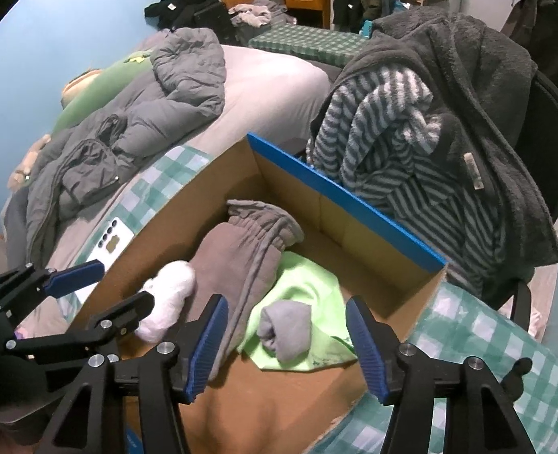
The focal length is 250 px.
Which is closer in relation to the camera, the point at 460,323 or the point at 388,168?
the point at 460,323

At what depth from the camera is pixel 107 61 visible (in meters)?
0.994

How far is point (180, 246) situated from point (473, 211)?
1.519 ft

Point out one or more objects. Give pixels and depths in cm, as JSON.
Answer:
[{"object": "rolled grey sock", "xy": [284, 328], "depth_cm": 21.3}, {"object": "lime green cloth", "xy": [312, 295], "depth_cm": 26.4}, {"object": "open cardboard box", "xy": [336, 203], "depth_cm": 21.4}]

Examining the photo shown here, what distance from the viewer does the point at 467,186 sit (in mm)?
314

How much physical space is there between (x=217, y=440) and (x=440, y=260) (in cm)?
29.7

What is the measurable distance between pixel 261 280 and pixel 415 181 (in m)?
0.347

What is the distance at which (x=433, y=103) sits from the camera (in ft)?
0.926

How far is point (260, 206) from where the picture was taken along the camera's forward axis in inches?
9.86

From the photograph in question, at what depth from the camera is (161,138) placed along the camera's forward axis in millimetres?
738

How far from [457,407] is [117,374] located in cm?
12.0

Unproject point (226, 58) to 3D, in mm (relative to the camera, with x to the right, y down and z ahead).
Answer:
(-280, -894, 1073)

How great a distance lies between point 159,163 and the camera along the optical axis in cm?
40.8

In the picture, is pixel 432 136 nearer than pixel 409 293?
No

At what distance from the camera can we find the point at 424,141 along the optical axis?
0.276m

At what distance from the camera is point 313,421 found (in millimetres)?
153

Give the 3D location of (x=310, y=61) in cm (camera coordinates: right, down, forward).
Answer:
(18.0, -98.9, 123.5)

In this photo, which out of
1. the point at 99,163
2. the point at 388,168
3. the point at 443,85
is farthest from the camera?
the point at 99,163
